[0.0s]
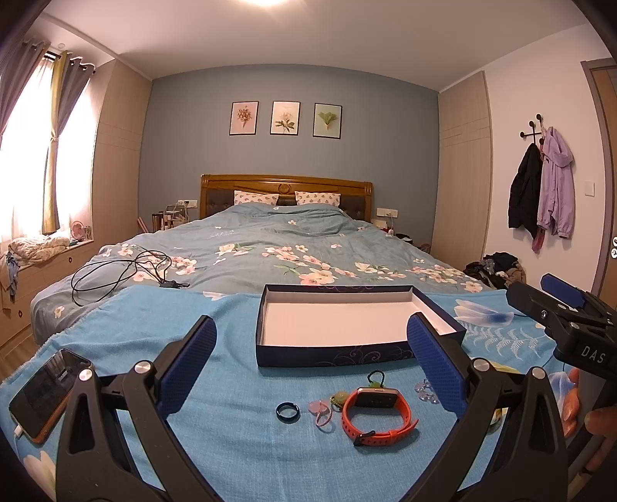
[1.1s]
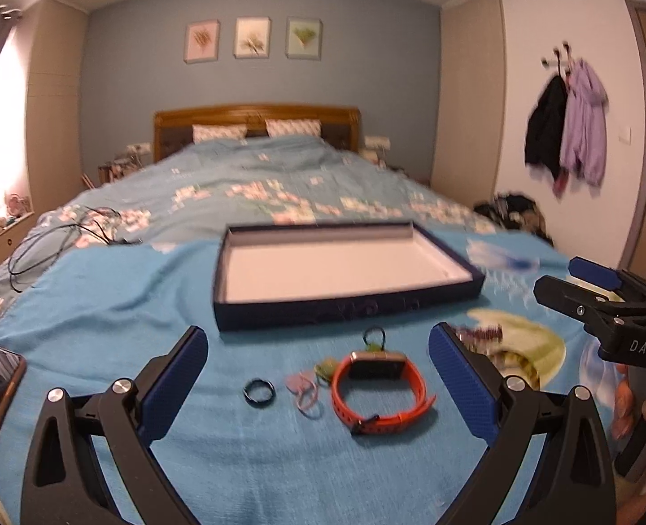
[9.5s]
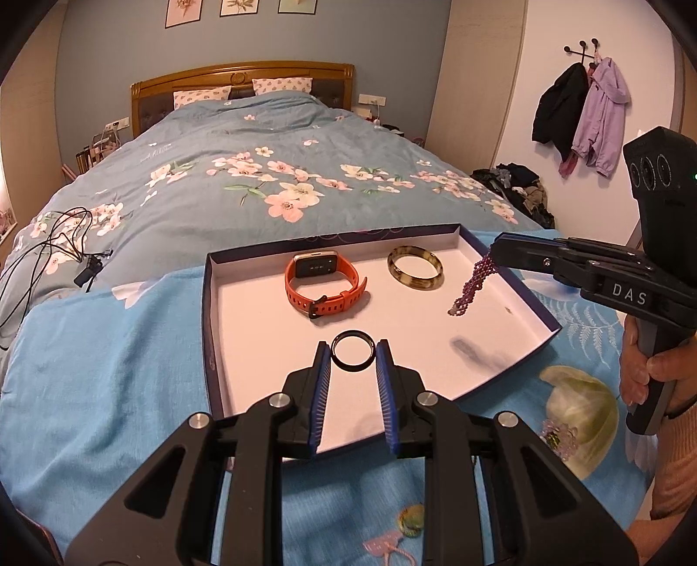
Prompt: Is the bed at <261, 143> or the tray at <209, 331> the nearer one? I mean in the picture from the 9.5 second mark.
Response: The tray is closest.

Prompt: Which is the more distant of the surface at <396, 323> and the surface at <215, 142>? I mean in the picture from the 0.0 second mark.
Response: The surface at <215, 142>.

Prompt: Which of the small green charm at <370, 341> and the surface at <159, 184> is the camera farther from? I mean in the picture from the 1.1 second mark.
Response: The surface at <159, 184> is further away.

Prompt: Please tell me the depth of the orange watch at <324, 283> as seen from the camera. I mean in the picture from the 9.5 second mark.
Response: Close to 0.25 m.

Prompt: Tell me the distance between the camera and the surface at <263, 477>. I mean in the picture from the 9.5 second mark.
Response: Maybe 0.05 m.

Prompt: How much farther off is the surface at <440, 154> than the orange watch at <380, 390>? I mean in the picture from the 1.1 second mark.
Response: by 2.24 m

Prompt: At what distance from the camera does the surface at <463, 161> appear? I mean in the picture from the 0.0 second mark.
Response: That's 1.97 m.

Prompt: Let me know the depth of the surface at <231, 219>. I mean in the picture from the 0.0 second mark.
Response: About 1.71 m.

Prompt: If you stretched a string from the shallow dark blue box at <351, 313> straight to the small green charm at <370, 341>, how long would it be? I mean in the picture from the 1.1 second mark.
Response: They're about 0.03 m apart.

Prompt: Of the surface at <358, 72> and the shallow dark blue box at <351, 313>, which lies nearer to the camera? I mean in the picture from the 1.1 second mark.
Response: The shallow dark blue box at <351, 313> is closest.

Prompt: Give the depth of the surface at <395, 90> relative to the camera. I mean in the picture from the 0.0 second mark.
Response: 2.21 m from the camera.

